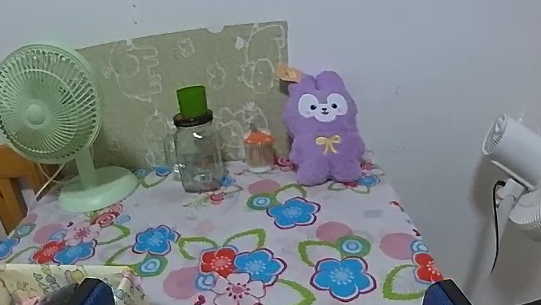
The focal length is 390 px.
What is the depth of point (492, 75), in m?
0.753
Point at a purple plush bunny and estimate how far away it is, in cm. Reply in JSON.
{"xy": [321, 113], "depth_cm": 69.0}
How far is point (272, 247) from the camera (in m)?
0.532
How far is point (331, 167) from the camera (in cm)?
67.9
